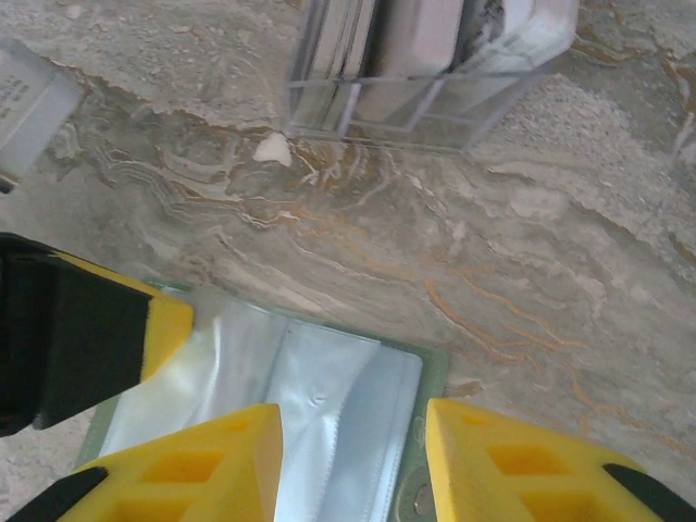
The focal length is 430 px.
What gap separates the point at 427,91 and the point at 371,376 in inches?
4.74

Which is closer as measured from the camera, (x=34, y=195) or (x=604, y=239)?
(x=604, y=239)

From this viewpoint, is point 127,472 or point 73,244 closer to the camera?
point 127,472

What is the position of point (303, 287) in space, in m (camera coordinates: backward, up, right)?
(-0.207, -0.013, -0.022)

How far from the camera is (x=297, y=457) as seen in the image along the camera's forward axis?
0.186 metres

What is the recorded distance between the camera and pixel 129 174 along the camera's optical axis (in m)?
0.240

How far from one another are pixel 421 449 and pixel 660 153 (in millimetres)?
167

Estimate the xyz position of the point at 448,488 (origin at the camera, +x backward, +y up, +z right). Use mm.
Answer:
(-76, -41, 18)

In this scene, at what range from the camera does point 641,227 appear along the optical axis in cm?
18.2

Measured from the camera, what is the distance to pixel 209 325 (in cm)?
21.2

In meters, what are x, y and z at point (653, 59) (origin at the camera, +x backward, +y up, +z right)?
(-0.195, 0.094, 0.141)

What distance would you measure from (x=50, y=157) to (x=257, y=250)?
0.151 meters

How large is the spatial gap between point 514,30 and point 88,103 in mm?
246

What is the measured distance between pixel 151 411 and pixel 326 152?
0.157 metres

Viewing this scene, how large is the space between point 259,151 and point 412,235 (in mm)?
94

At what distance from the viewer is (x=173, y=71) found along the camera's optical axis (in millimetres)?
248

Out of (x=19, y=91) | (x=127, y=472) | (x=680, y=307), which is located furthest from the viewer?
(x=680, y=307)

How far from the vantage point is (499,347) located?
18.4 cm

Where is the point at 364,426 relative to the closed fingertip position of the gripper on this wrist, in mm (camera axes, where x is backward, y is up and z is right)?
(-91, -37, 6)

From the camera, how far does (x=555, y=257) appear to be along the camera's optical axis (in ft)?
0.612

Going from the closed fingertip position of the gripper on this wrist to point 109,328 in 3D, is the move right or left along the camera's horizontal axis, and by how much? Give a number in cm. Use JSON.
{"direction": "left", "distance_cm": 9.0}

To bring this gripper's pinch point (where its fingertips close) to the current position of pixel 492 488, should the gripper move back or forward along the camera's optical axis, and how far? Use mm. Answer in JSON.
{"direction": "back", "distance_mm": 35}

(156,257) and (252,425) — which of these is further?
(156,257)

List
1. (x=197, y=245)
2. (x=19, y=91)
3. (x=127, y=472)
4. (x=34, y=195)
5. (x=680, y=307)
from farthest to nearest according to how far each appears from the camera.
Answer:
(x=34, y=195) > (x=197, y=245) > (x=680, y=307) > (x=19, y=91) > (x=127, y=472)

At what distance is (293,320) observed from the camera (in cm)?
20.4

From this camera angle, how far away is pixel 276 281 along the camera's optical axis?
0.210 meters

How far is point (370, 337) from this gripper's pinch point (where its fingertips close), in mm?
103
